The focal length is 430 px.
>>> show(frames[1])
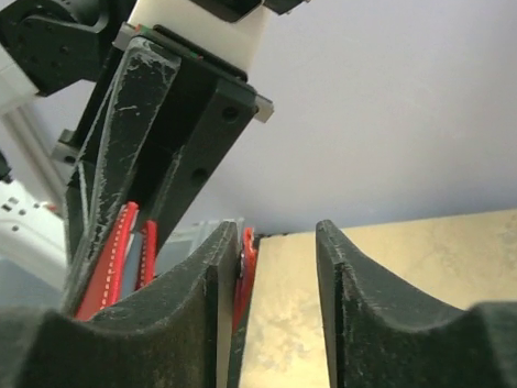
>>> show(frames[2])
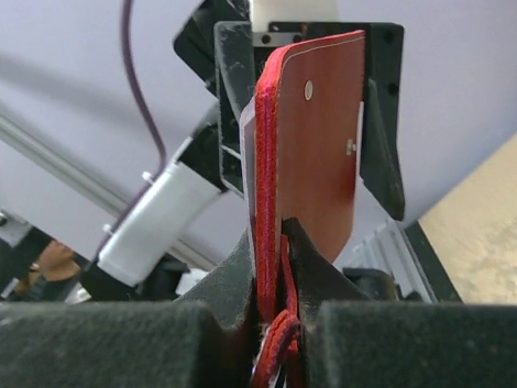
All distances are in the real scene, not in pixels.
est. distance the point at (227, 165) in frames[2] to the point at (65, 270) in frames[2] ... 184.8 centimetres.
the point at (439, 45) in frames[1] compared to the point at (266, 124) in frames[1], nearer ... The point at (439, 45) in frames[1].
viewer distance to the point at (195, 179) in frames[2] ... 41.1 centimetres.
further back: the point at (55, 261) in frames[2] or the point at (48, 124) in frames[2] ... The point at (55, 261) in frames[2].
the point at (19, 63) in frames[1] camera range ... 28.6 centimetres.
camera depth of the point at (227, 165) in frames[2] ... 29.0 centimetres.
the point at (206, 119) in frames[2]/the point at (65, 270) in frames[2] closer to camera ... The point at (206, 119) in frames[2].
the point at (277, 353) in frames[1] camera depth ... 57.4 centimetres.
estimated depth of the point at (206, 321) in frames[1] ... 8.3 centimetres.
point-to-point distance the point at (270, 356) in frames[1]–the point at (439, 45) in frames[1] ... 47.5 centimetres.
